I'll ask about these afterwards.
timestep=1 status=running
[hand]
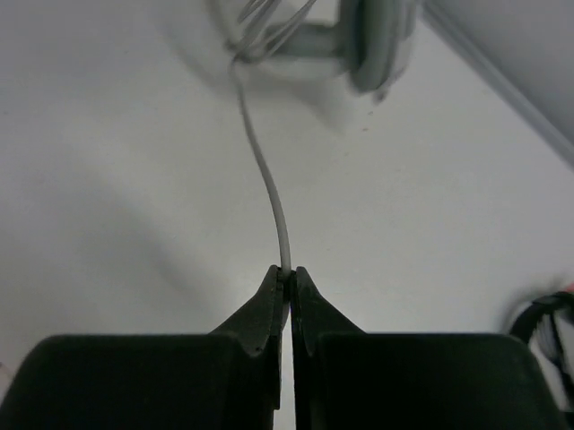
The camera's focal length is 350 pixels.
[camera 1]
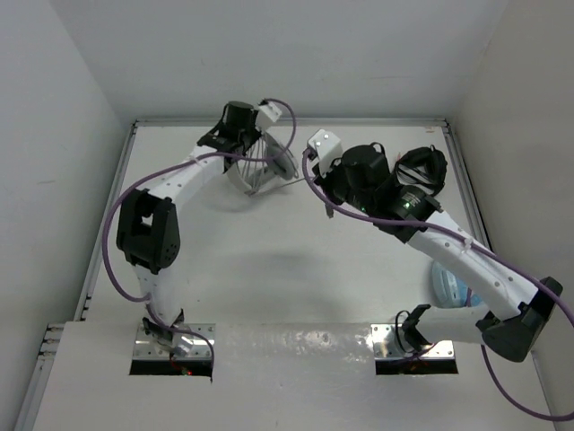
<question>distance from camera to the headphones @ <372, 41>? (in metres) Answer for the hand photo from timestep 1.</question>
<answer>About 0.313 meters</answer>
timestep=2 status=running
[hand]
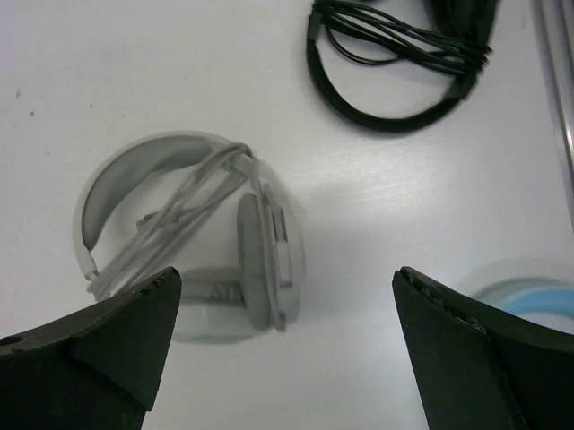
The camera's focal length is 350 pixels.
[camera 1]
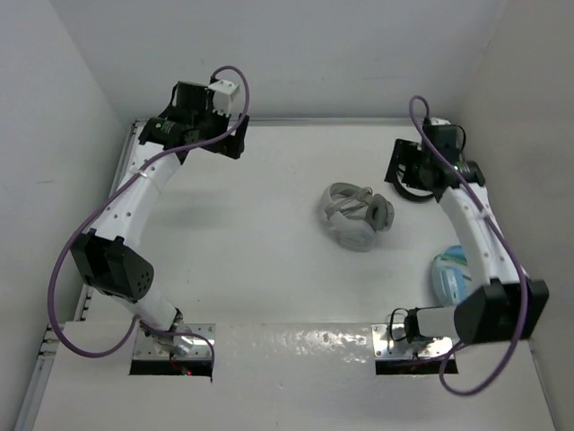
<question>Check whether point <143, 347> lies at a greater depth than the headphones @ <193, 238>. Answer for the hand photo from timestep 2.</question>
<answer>No</answer>
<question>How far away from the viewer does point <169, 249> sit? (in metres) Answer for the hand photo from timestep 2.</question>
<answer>About 0.373 meters</answer>
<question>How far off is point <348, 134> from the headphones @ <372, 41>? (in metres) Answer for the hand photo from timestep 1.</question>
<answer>About 0.164 meters</answer>
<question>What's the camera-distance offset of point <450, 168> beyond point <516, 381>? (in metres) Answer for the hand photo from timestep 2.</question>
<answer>About 0.279 meters</answer>
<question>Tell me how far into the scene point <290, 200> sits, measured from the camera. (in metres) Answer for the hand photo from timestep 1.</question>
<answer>About 0.438 meters</answer>
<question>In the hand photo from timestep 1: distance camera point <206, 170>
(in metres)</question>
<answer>About 0.426 meters</answer>
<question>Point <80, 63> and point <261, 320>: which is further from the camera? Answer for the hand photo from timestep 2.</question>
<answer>Point <80, 63></answer>
